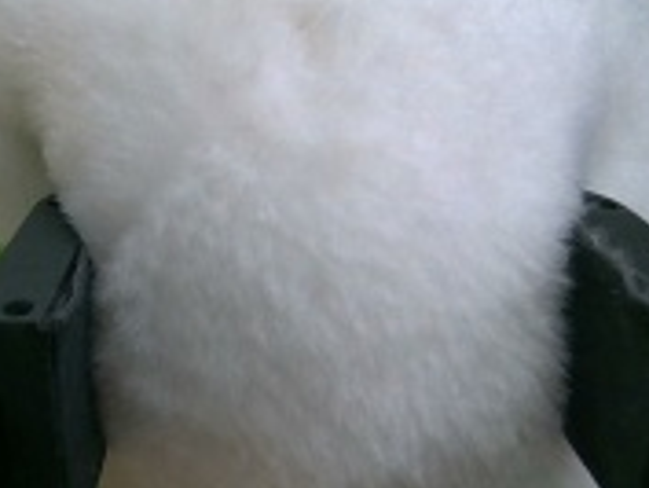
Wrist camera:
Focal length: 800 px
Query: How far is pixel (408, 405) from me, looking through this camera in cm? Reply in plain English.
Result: The range from the camera to pixel (408, 405) is 7.0 centimetres.
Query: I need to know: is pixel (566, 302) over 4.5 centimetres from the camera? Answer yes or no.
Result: Yes.
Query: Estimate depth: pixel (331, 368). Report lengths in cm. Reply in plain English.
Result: Pixel (331, 368) appears at a camera distance of 6.9 centimetres.
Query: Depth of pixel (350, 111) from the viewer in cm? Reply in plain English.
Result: From the viewpoint of this photo, pixel (350, 111) is 7.1 centimetres away.
